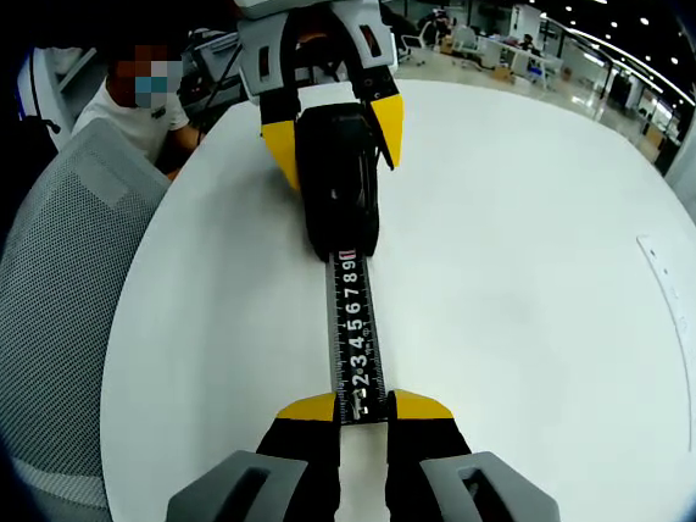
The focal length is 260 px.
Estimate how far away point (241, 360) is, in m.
0.137
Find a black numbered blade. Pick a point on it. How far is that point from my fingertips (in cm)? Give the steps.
Where the fingertips would meet: pixel (373, 384), depth ~ 12.5 cm
Black numbered blade: pixel (358, 378), depth ~ 11.9 cm
Ahead = object depth - fingertip depth = 11.9 - 12.5 = -0.6 cm
Right of the fingertips ~ -0.7 cm
Down from the fingertips ~ -0.7 cm
Straight-line distance = sqrt(ahead**2 + right**2 + down**2) = sqrt((-0.6)**2 + (-0.7)**2 + (-0.7)**2) = 1.2 cm
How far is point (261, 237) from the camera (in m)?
0.190
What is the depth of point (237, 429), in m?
0.112
